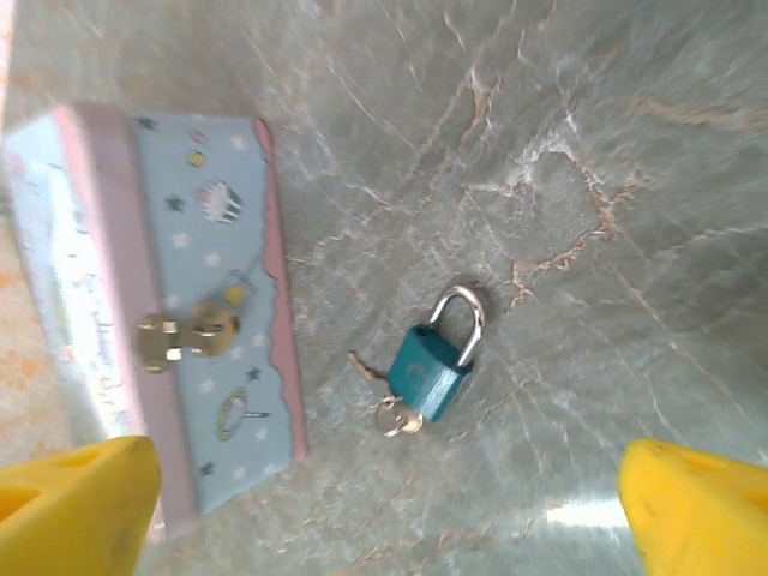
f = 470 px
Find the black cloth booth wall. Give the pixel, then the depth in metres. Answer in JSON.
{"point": null, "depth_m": null}
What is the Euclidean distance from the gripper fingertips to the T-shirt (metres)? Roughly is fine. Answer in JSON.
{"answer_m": null}
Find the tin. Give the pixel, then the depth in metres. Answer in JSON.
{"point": [198, 360], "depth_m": 0.19}
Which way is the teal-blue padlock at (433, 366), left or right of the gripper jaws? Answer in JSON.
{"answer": "right"}
